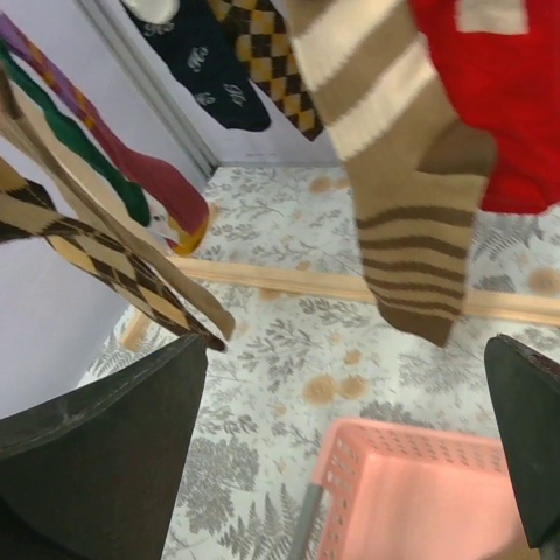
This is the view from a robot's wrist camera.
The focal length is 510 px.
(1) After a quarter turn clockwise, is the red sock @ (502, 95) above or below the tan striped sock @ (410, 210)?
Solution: below
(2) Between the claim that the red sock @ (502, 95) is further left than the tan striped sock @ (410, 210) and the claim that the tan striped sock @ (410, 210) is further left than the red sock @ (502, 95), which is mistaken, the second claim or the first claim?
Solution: the first claim
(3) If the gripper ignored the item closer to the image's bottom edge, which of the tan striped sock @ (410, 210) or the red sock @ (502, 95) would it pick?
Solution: the red sock
